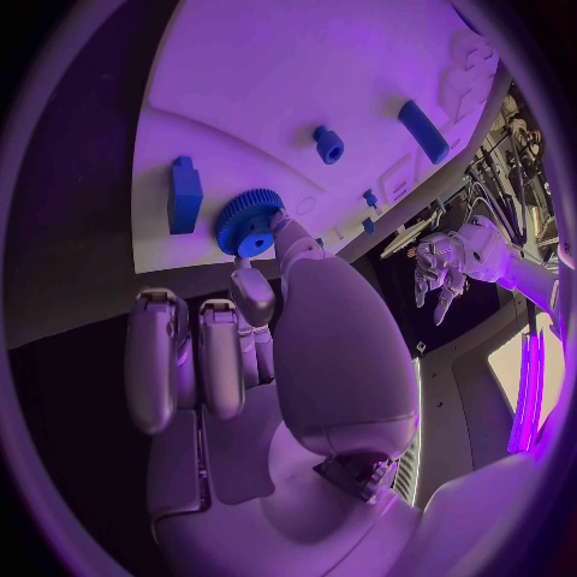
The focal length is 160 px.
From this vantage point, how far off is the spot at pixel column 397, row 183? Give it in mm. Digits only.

176

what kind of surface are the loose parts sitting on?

a pale board with shaped recesses, lit purple

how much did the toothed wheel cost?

can't tell from the photo

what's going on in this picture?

a robot hand is holding a blue gear by a pale board with other blue parts on it, and another robot hand is visible off to the right.

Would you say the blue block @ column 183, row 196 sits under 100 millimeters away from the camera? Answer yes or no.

Yes

